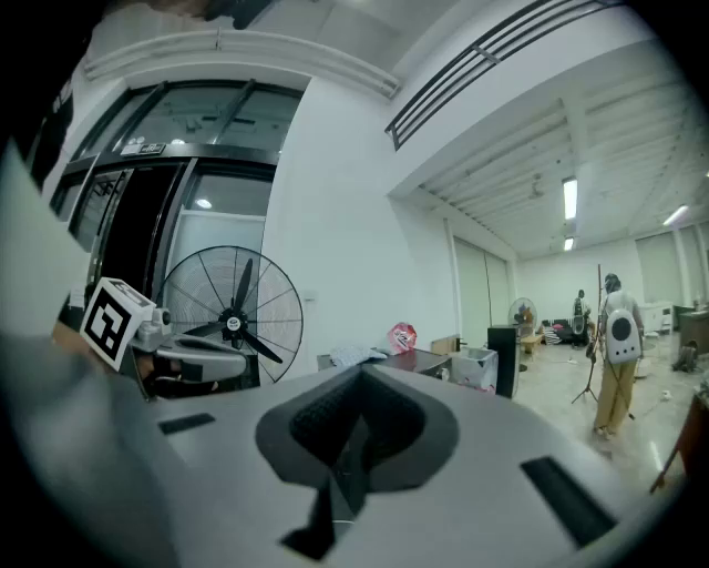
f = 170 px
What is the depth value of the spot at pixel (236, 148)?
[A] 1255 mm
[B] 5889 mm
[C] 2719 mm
[A]

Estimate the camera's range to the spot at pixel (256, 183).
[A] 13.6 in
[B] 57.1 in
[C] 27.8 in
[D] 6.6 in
[B]

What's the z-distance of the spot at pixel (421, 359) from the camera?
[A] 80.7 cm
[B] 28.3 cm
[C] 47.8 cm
[A]

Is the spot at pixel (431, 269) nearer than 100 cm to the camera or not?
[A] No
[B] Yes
[A]

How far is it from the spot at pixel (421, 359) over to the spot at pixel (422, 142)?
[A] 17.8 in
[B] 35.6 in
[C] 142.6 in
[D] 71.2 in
[D]

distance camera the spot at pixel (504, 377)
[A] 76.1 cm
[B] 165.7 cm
[B]

